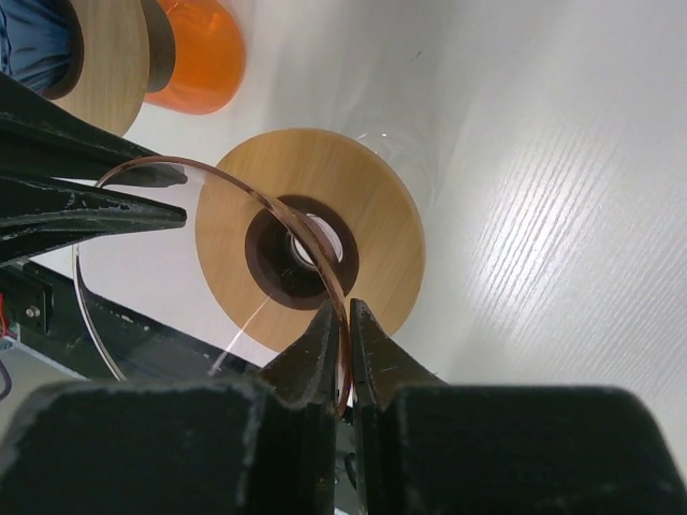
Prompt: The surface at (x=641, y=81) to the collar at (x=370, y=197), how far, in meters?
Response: about 0.208 m

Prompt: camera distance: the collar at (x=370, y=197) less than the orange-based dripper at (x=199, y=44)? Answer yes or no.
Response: yes

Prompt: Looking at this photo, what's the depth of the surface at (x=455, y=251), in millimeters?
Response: about 333 mm

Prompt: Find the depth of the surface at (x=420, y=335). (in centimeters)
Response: about 36.7 cm

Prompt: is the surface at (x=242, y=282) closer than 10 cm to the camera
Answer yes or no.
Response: no

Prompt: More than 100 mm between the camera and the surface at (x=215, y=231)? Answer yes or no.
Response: yes

